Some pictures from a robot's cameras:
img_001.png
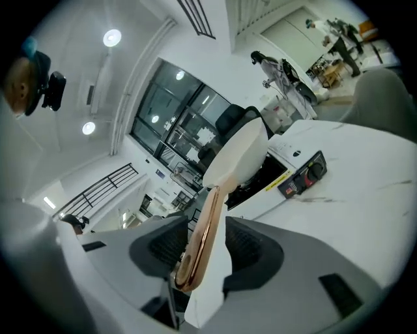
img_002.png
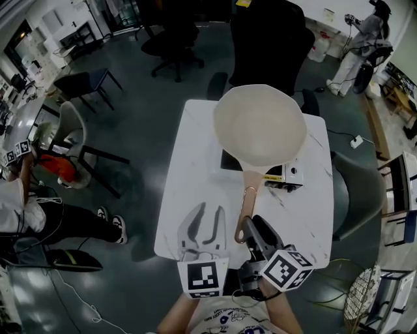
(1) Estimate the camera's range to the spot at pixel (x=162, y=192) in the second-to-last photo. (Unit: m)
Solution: 4.28 m.
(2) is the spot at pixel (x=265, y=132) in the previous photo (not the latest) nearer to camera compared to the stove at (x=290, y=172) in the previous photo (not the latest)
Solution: No.
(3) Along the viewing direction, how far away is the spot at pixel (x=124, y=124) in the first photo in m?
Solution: 3.30 m.
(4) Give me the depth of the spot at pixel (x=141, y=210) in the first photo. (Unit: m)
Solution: 5.21 m.
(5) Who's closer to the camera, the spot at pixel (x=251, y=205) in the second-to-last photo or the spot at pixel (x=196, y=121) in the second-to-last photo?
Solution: The spot at pixel (x=251, y=205) in the second-to-last photo.
